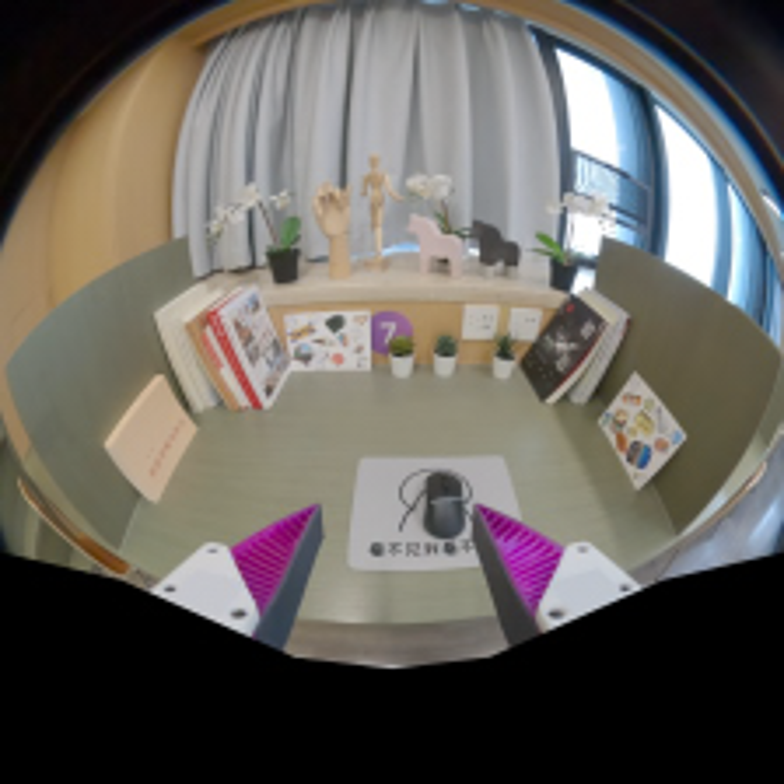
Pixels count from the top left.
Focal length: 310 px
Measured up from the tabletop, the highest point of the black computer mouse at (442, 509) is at 0.042 m.
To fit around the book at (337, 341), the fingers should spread 0.129 m.
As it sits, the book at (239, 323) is 0.229 m tall.
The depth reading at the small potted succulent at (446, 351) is 0.701 m.
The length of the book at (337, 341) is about 0.200 m.
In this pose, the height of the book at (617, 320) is 0.234 m.
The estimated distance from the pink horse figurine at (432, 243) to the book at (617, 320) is 0.462 m.
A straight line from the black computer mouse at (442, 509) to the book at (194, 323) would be 0.559 m long.
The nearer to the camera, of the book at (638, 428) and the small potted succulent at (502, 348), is the book.
